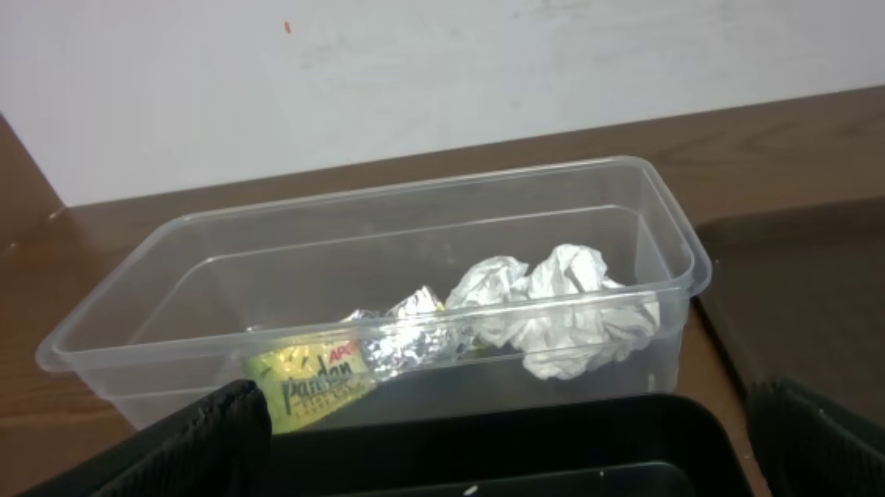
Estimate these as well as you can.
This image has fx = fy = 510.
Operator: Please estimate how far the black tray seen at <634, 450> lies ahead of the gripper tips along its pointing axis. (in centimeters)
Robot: 10.4
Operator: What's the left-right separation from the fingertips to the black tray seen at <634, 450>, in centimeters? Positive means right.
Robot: 6.4
